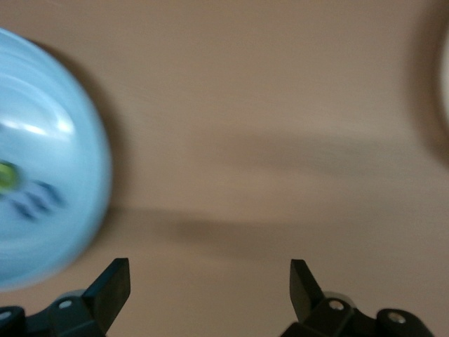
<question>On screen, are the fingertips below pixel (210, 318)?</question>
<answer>Nope.</answer>
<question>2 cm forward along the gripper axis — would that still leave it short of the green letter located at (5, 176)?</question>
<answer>yep</answer>
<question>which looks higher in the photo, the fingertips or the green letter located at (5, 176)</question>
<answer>In the photo, the green letter located at (5, 176) appears higher than the fingertips.</answer>
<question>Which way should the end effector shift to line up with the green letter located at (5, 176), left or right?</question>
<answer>Left, I think.</answer>
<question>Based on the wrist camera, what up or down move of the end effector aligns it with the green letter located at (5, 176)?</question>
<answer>Shift 5.4 cm up to line up.</answer>
